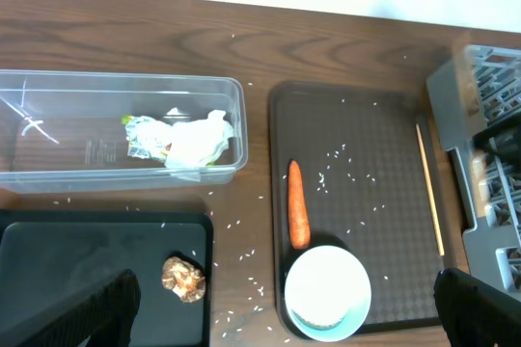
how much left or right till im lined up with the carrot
It's 0.014 m to the right.
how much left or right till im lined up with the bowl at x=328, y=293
It's 0.056 m to the right.
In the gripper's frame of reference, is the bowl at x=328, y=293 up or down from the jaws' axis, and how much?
In the gripper's own frame, the vertical correction needed to align with the bowl at x=328, y=293 is 0.277 m down.
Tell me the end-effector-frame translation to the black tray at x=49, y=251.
Move 0.307 m to the left, 0.192 m down and 0.242 m forward.
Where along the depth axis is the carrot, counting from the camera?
Roughly 0.462 m.
